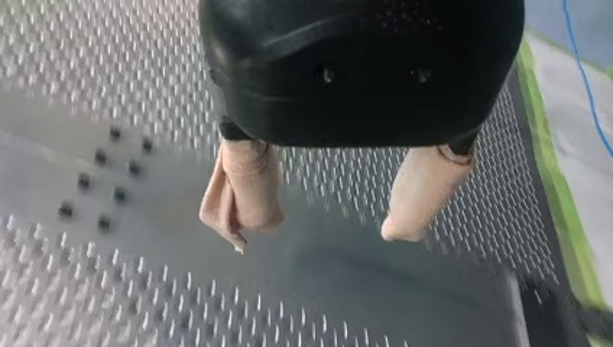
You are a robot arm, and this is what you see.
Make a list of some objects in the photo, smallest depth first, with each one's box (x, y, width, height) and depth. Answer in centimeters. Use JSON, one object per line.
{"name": "gray metal sheet", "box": [0, 93, 526, 254], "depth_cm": 35.6}
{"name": "gray metal sheet", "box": [0, 0, 562, 283], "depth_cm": 48.7}
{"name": "green tape", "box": [518, 40, 86, 267], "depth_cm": 57.4}
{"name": "green tape", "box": [526, 30, 78, 42], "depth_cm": 99.2}

